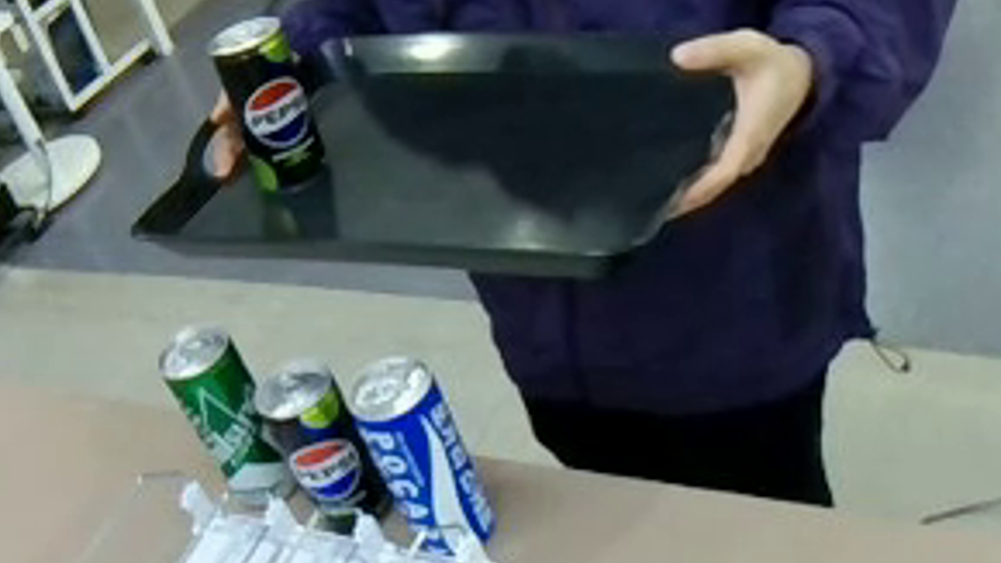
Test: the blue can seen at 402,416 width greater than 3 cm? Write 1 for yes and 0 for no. 1
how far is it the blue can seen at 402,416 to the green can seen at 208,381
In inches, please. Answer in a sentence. The green can seen at 208,381 lies at a distance from the blue can seen at 402,416 of about 6.3 in.
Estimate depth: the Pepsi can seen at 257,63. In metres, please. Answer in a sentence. In camera coordinates, the Pepsi can seen at 257,63 has a depth of 0.686 m.
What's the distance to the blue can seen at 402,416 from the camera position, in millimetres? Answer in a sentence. The camera sees the blue can seen at 402,416 at a depth of 694 mm.
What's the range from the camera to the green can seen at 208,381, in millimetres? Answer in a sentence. Looking through the camera, the green can seen at 208,381 is about 766 mm away.
